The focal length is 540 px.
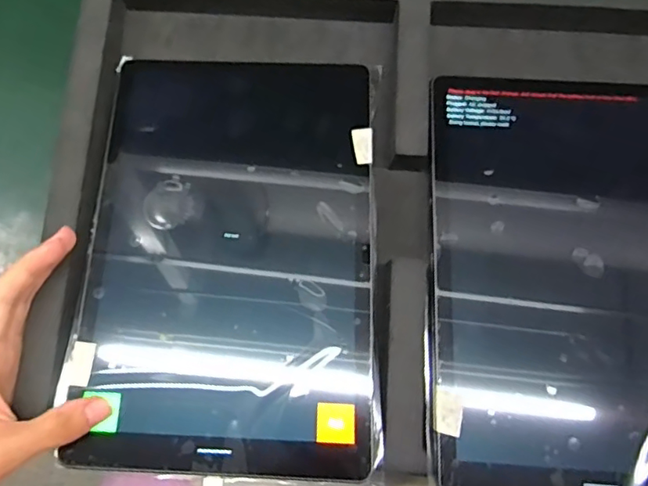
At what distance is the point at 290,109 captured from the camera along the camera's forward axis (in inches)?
13.69

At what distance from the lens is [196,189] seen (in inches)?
51.80

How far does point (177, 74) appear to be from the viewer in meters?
0.352

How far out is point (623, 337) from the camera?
322 millimetres

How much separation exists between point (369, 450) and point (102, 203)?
21.1 centimetres

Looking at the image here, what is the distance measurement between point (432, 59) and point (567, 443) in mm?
246

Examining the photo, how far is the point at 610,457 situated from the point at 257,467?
18.4 centimetres

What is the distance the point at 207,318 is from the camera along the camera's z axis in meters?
1.225

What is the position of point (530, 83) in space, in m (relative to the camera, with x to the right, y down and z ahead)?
(0.133, -0.104, 0.363)

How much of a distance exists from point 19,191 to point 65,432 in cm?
17.4

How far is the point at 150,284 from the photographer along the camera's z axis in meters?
1.190

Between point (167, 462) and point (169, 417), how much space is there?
2.3cm

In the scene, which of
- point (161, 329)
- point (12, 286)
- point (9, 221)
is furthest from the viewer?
point (161, 329)

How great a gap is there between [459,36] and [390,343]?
0.215m

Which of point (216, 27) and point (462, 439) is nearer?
point (462, 439)

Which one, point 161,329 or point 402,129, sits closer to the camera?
point 402,129

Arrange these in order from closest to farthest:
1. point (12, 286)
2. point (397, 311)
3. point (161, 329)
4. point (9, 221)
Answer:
point (12, 286)
point (397, 311)
point (9, 221)
point (161, 329)

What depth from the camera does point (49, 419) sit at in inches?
10.23

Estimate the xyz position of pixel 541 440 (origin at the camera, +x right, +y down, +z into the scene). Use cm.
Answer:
(11.4, 10.5, 29.6)

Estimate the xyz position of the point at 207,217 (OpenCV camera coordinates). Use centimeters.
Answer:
(-29.5, -6.5, 134.0)

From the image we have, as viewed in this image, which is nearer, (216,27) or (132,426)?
(132,426)

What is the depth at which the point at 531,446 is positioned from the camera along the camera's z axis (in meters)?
0.295

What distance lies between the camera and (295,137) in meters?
0.341
